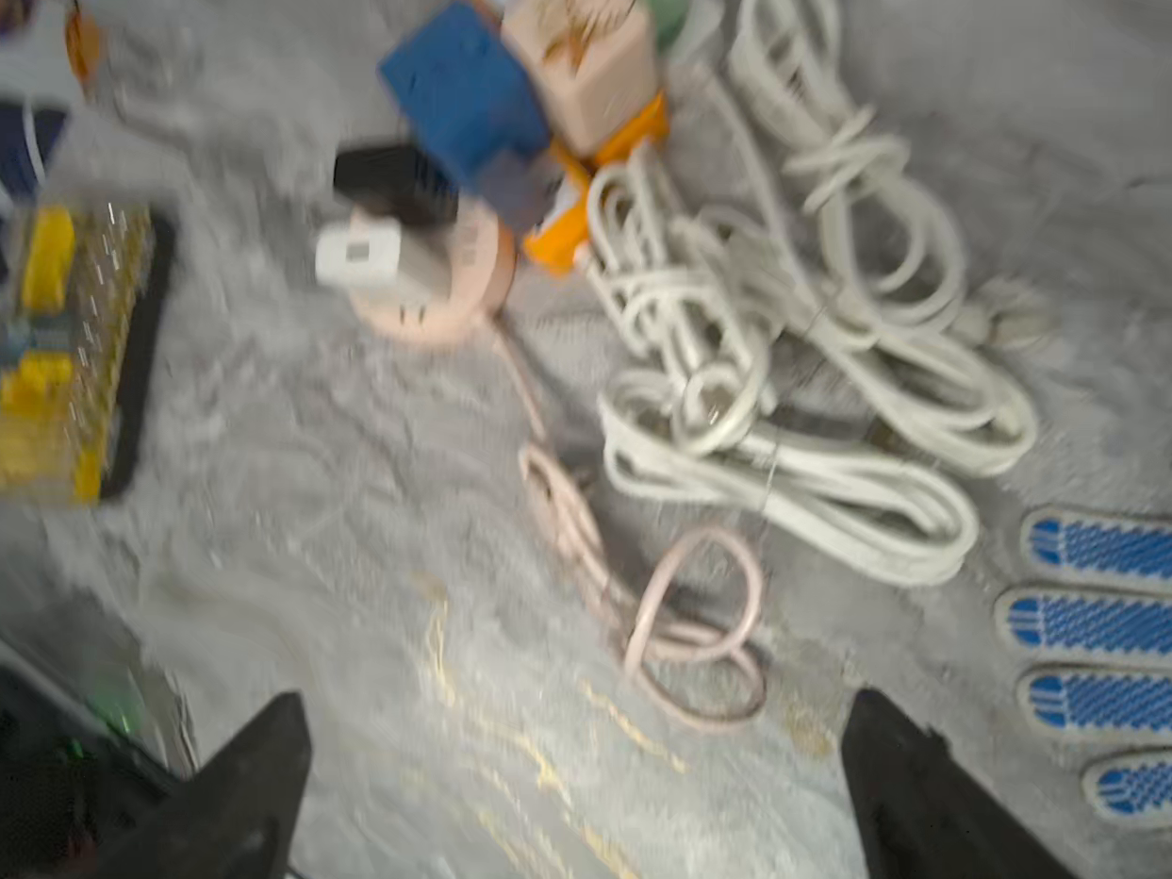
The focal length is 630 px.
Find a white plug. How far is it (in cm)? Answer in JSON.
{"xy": [374, 257], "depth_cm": 32.7}
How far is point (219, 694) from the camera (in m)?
0.385
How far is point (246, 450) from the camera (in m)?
0.410
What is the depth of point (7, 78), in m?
0.509
